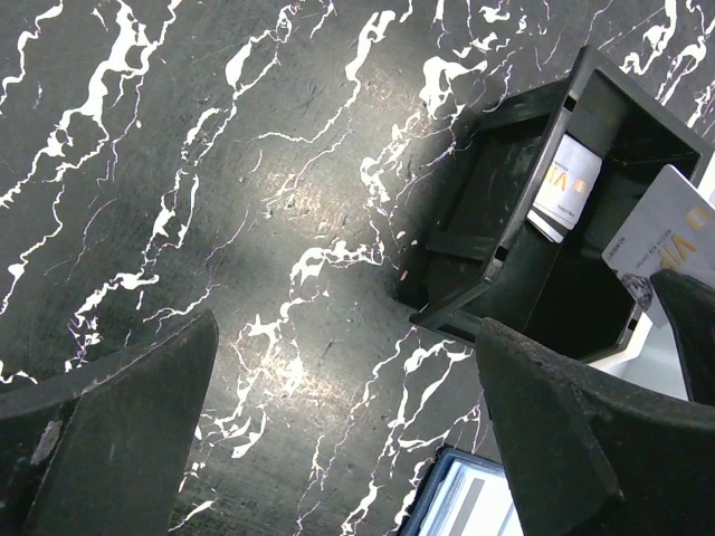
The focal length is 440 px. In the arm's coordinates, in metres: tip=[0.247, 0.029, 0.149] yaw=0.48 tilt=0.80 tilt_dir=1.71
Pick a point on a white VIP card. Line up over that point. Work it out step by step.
White VIP card: pixel (668, 229)
Going straight down, the gripper lands at: (277, 274)
Gap right in the image: about 0.171 m
Gap up in the image: about 0.032 m
Image right, in the arm's axes = (cos(yaw), sin(yaw)) = (cos(0.48), sin(0.48)) = (0.887, 0.462)
Image up, in the arm's axes = (-sin(yaw), cos(yaw)) = (-0.462, 0.887)
Move = gap right * image right + gap up * image up = 0.171 * (0.887, 0.462) + 0.032 * (-0.462, 0.887) = (0.137, 0.107) m
Target = tip + move = (0.247, 0.029) + (0.137, 0.107) = (0.384, 0.136) m
Distance to move = sqrt(0.137^2 + 0.107^2) = 0.174 m
Lined up before moving (within 0.02 m)? 0.174 >= 0.02, so no
